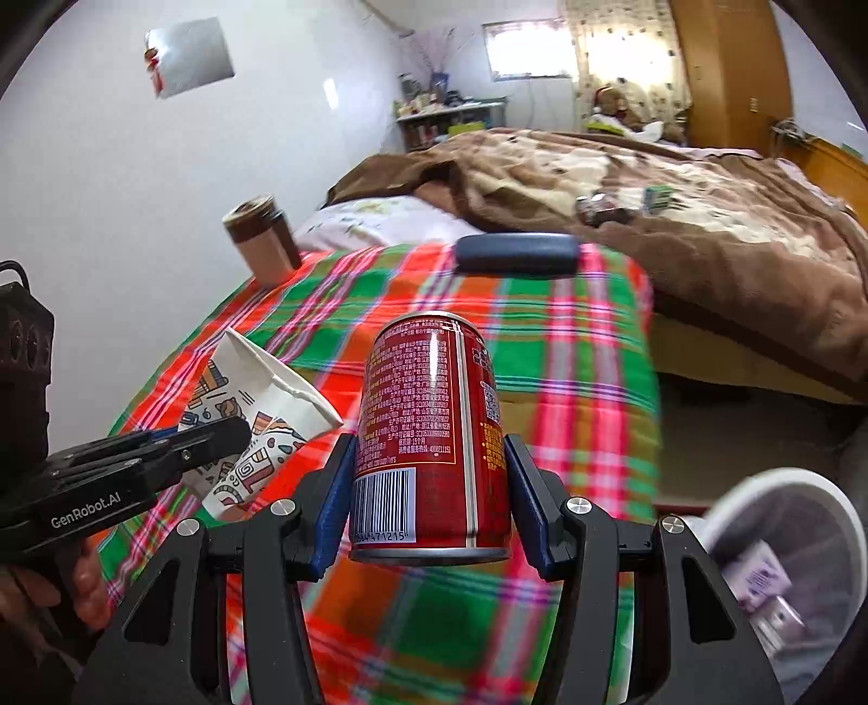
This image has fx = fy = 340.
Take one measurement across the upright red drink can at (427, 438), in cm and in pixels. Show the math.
Actual size ≈ 4.6 cm
Edges: (357, 438), (503, 438)
Size in pixels = 503 - 357 = 146 px
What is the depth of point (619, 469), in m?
0.167
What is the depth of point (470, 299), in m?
0.324
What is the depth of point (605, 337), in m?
0.247
